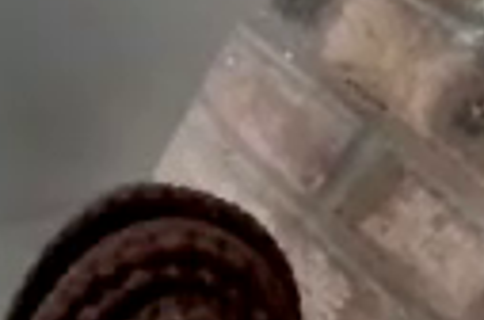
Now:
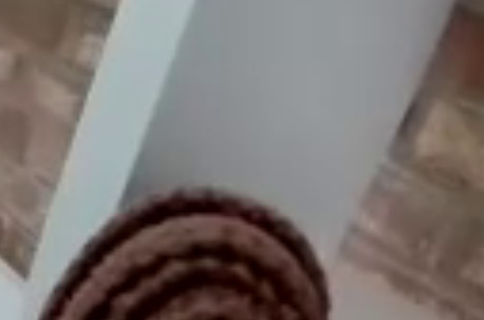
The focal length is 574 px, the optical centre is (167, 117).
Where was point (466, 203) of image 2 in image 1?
[385, 136]
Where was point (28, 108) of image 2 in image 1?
out of view
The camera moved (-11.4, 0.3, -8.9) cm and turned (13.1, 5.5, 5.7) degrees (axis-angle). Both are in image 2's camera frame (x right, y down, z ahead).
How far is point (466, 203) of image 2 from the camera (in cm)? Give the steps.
Same point in image 1: (385, 136)
Lens distortion: too large to triangulate
Depth by eye: about 34.0 cm
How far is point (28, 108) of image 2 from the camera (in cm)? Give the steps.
Same point in image 1: out of view, so can't triangulate
Depth by eye: about 56.5 cm
